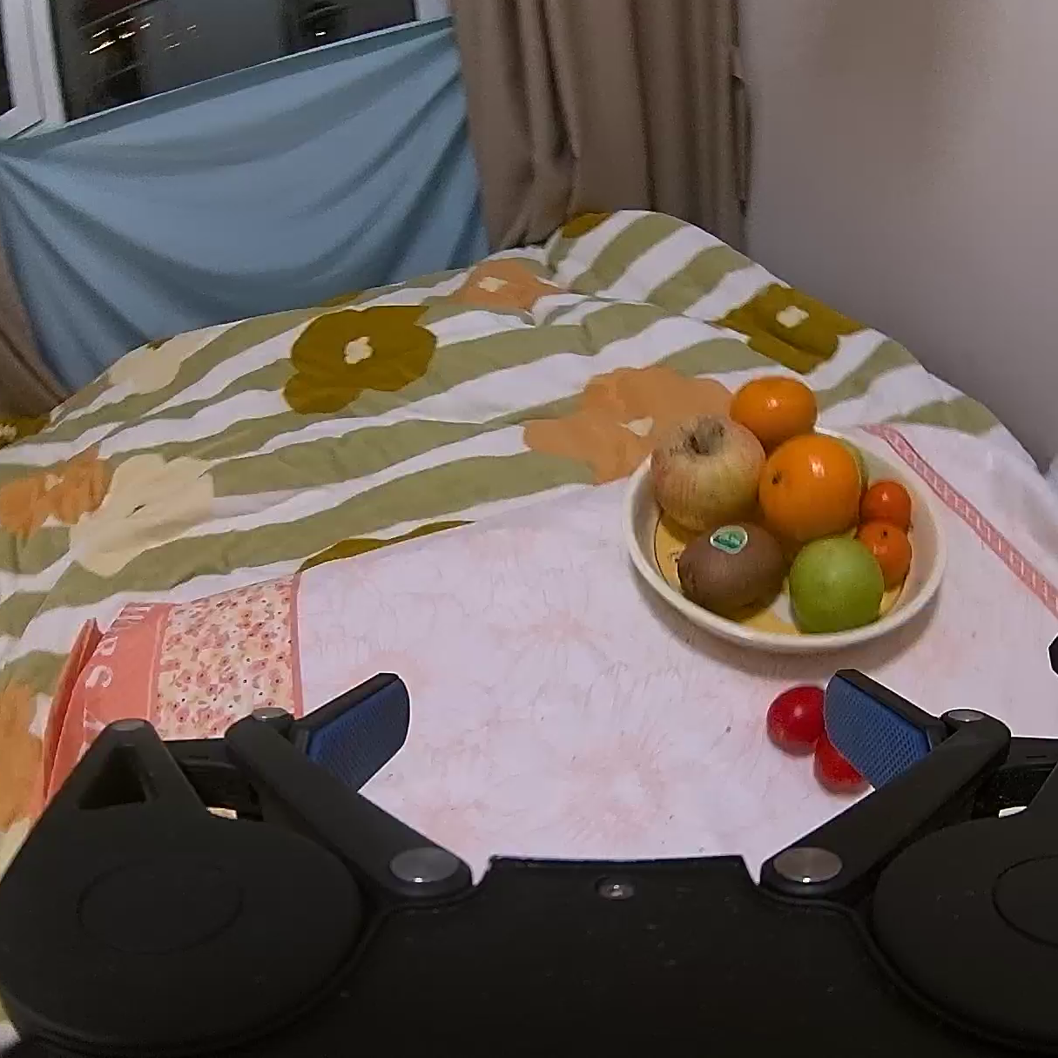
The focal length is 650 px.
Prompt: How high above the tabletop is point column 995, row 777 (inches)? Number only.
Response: 8.1

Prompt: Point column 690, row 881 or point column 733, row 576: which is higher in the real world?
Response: point column 690, row 881

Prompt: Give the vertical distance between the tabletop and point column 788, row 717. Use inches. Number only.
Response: 0.9

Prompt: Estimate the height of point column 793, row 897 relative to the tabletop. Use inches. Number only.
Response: 8.9

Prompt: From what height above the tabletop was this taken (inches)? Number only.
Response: 11.5

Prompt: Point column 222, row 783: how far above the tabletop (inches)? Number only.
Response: 8.2

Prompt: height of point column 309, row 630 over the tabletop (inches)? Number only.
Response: 0.0

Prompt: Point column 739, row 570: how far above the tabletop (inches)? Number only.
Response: 1.5

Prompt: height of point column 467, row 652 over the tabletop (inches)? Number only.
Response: 0.0

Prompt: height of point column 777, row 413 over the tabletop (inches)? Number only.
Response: 2.5

